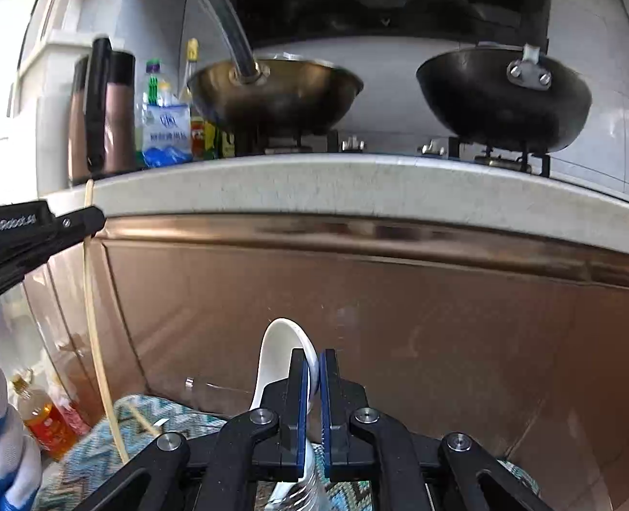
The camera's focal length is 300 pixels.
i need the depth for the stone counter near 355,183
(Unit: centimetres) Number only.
22.4
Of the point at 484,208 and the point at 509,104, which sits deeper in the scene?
point at 509,104
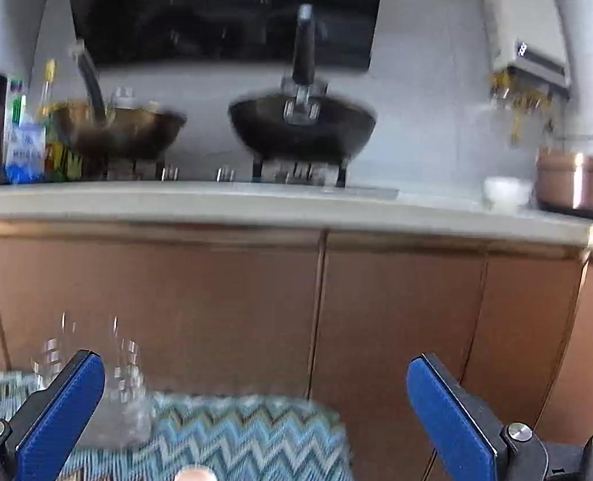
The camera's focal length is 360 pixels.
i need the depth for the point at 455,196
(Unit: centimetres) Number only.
114.3
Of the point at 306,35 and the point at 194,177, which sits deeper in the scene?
point at 194,177
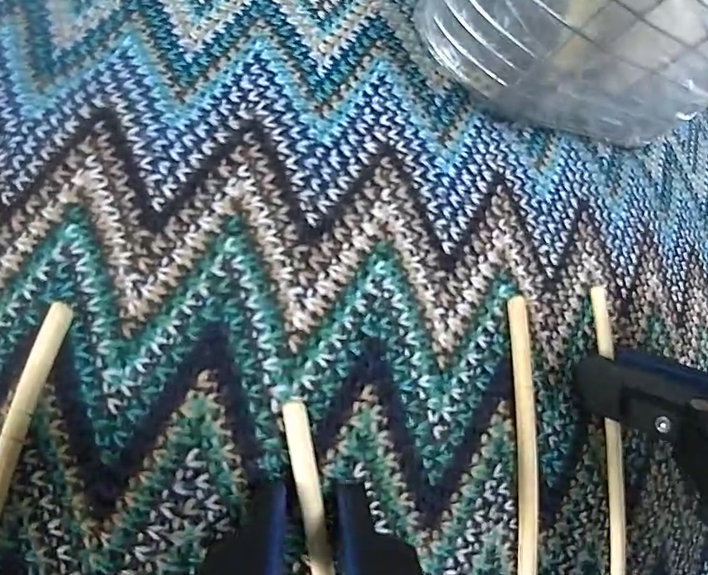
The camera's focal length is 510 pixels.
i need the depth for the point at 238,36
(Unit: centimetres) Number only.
15.4
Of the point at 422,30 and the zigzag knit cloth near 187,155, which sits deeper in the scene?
point at 422,30
